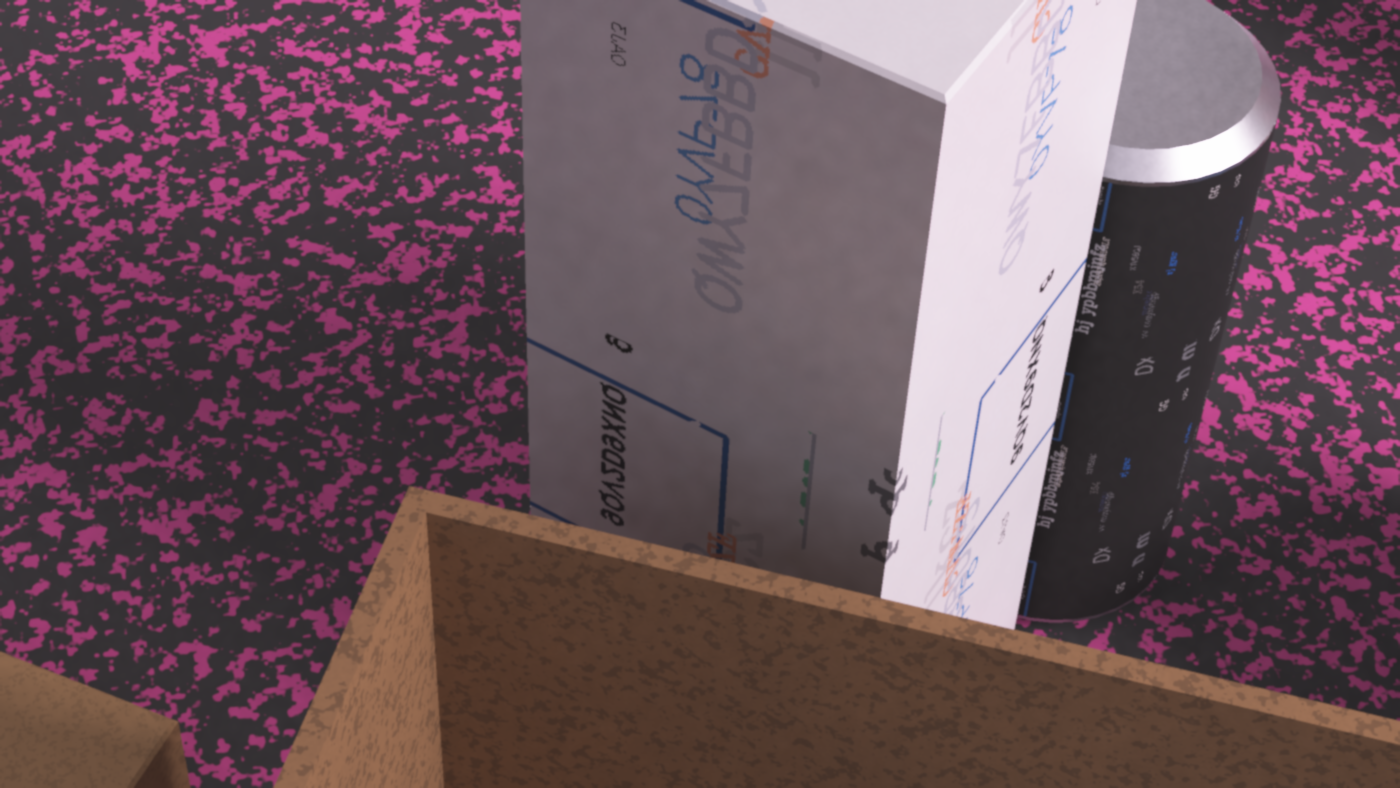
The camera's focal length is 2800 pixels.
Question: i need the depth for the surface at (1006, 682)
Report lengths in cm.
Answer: 43.3 cm.

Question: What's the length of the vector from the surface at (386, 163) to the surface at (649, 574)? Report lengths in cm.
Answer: 25.1 cm.

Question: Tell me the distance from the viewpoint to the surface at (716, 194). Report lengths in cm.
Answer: 42.3 cm.

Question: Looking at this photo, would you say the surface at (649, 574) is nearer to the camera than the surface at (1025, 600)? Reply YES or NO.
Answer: YES.

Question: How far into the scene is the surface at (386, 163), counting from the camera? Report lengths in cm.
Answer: 66.5 cm.

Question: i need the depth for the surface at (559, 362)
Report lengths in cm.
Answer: 47.4 cm.

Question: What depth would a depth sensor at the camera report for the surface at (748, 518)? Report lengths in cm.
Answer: 47.3 cm.

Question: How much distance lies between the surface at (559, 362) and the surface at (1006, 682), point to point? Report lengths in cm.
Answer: 9.6 cm.

